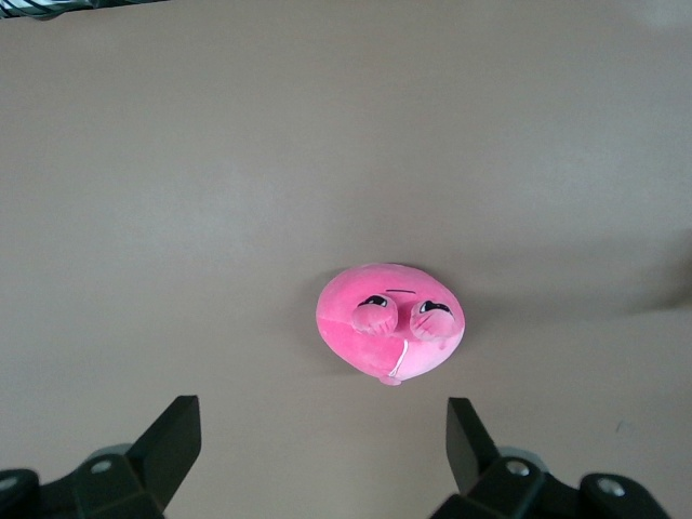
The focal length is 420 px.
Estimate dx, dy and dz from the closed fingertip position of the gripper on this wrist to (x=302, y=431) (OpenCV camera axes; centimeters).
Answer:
(-6.3, 19.7, 48.1)

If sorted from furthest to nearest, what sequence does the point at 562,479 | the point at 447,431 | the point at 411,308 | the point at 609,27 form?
the point at 562,479
the point at 609,27
the point at 411,308
the point at 447,431

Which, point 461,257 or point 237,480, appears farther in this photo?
point 237,480

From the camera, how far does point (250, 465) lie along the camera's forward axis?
0.65 metres

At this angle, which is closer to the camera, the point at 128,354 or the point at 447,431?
the point at 447,431

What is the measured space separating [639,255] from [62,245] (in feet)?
2.83

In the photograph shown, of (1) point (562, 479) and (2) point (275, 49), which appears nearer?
(2) point (275, 49)

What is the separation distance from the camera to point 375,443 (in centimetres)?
64.3

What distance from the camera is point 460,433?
0.438 ft

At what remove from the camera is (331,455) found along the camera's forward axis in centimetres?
64.7

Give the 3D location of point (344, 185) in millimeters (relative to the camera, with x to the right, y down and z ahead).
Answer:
(-7, -115, 611)

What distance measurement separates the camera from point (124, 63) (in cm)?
60.6

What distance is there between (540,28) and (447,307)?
16.91 inches

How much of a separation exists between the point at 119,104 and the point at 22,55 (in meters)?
0.16

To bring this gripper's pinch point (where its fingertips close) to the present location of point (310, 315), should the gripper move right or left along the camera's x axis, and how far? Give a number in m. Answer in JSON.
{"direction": "left", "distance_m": 0.047}

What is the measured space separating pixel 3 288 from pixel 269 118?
0.49m

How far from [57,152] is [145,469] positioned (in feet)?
2.20

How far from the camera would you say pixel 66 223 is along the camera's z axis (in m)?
0.63

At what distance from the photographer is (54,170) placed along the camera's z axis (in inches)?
24.52

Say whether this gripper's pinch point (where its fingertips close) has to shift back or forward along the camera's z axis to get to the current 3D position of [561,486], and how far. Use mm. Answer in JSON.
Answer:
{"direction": "back", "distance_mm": 56}

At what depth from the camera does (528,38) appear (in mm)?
586

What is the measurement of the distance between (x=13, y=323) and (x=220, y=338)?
32.5cm

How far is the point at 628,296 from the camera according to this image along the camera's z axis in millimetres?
611

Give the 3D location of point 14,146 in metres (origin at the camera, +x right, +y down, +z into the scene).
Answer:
(-0.501, -0.176, 0.622)

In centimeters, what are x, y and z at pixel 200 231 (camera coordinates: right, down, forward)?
(-22.2, -4.8, 62.4)

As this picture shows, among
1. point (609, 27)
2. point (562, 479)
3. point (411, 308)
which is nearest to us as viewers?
point (411, 308)

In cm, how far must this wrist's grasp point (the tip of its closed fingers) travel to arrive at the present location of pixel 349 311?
33.6
